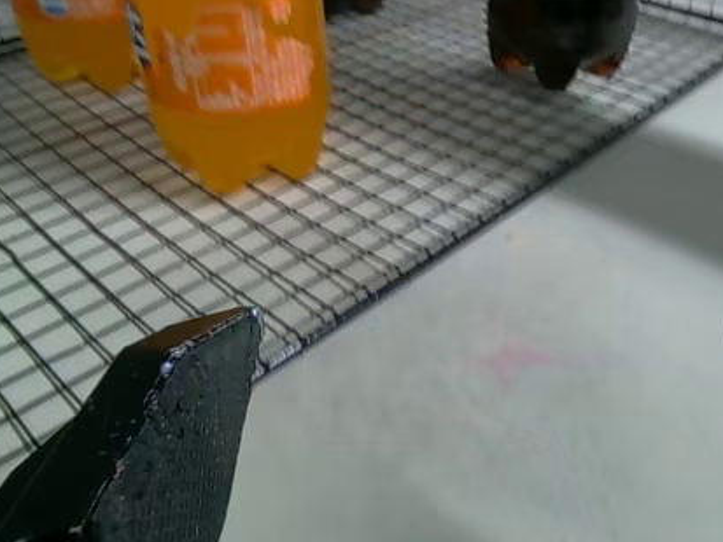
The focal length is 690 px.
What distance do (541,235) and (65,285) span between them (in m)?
0.144

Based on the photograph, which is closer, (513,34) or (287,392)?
(287,392)

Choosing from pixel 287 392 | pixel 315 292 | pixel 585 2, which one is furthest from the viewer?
pixel 585 2

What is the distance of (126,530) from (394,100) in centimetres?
25.6

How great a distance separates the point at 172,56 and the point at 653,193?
0.163m

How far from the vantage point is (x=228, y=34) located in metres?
0.206

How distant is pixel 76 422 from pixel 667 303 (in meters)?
0.165

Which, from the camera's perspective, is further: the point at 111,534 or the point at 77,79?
the point at 77,79

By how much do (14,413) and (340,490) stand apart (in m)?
0.083

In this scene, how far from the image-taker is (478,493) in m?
0.145

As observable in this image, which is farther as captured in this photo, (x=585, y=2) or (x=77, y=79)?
(x=77, y=79)

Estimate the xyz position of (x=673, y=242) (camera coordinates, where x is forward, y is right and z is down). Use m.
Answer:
(0.210, 0.099, -0.009)

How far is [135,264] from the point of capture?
0.217 m

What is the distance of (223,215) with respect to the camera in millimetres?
235

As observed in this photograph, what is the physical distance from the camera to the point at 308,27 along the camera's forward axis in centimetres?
21.7

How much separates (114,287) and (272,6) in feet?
0.309

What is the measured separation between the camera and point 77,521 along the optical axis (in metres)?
0.058

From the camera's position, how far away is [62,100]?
307 millimetres

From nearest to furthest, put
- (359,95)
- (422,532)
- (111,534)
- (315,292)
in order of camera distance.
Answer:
(111,534) < (422,532) < (315,292) < (359,95)

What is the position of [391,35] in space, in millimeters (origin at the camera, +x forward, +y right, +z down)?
(357, 16, -121)

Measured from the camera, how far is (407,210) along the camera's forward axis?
23.1 cm

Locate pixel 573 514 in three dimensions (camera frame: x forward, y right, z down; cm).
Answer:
(13.9, 4.4, 5.1)

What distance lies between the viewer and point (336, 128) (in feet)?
0.919
